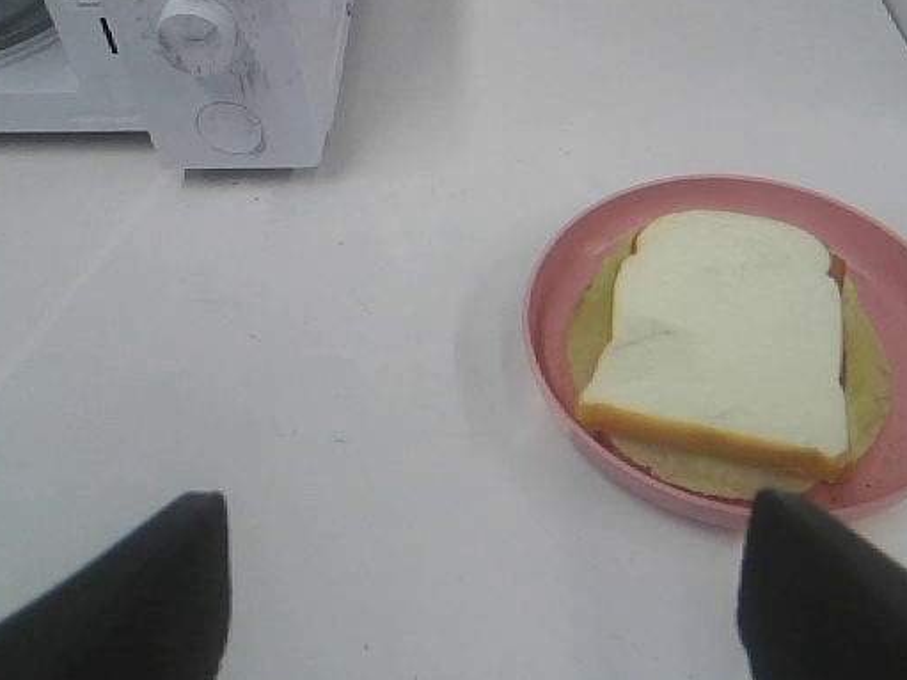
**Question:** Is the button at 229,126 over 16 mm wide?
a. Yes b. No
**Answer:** a.

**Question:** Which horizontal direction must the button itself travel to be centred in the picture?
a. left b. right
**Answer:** b.

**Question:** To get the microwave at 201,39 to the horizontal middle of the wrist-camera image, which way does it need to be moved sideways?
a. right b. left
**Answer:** a.

